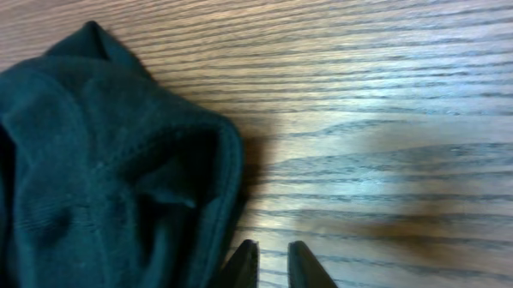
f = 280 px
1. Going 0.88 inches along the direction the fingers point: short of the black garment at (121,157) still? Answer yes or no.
yes
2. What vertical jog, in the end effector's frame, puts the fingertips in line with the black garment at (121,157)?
up by 0.020 meters
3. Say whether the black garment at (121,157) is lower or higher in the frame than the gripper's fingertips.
higher
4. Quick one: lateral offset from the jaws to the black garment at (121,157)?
left by 0.064 meters
